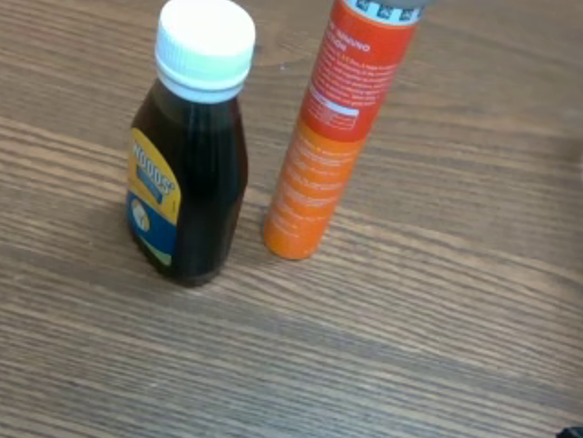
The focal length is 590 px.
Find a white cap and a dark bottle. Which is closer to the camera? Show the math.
White cap: pixel (204, 42), depth ≈ 17.2 cm
Dark bottle: pixel (188, 156), depth ≈ 19.9 cm
Compare the depths: 17.2 < 19.9
Closer to the camera: white cap
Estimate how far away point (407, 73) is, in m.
0.388
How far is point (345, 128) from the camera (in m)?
0.211
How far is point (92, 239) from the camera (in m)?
0.256
